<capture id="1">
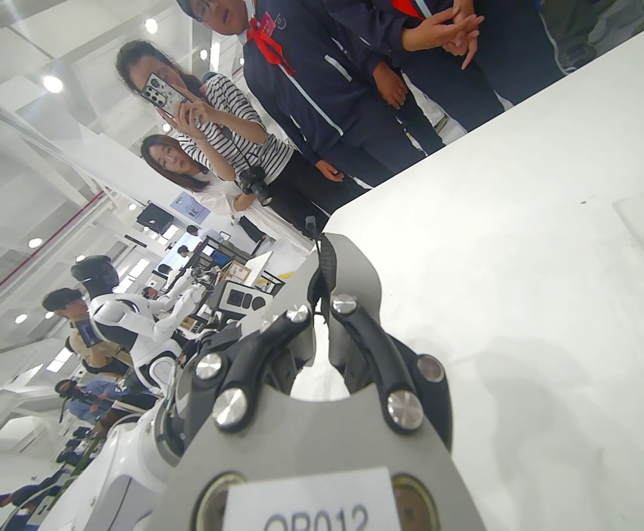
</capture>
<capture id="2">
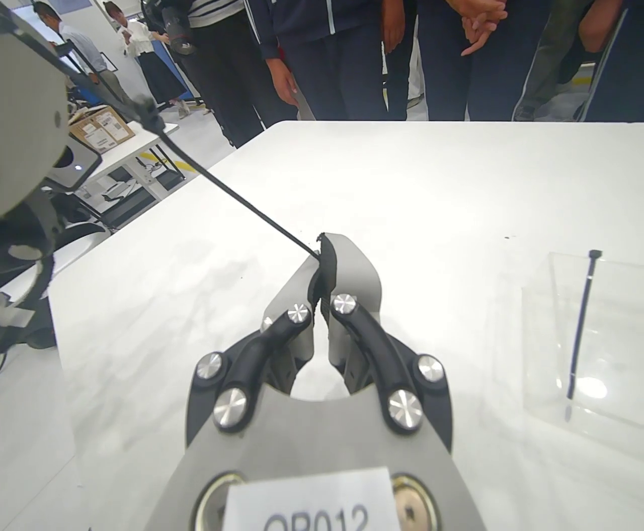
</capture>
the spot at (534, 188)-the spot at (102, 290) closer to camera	spot at (534, 188)
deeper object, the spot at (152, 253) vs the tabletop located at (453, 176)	spot at (152, 253)
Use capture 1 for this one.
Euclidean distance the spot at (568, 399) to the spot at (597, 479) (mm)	36
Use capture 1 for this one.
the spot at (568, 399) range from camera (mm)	135
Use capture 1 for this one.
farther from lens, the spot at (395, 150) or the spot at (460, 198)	spot at (395, 150)
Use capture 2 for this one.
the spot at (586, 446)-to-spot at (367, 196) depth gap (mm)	177
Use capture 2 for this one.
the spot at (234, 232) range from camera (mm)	319
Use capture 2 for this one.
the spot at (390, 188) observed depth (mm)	295
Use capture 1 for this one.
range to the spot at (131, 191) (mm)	3196
